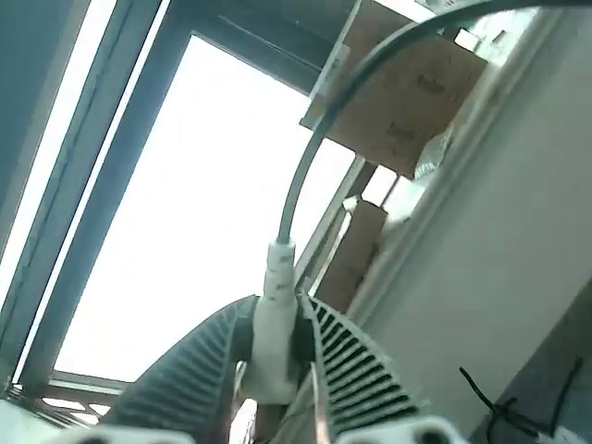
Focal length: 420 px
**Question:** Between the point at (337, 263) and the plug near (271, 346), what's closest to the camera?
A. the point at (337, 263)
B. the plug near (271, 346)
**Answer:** B

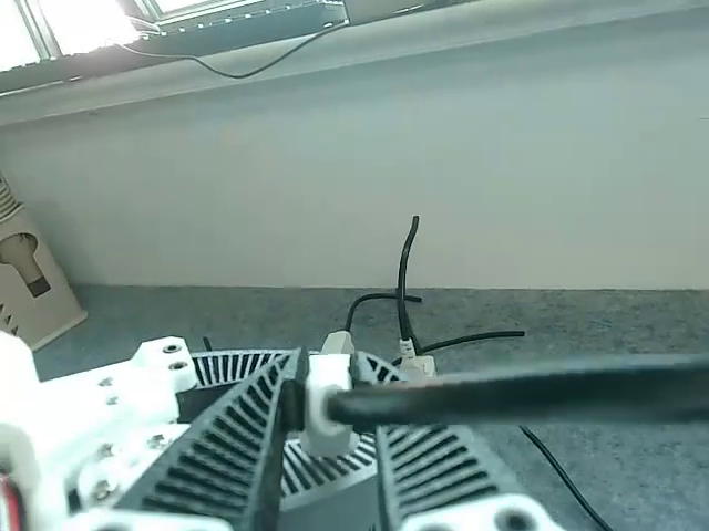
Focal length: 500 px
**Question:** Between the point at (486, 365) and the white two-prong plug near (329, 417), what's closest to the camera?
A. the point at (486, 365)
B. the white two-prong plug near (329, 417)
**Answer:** B

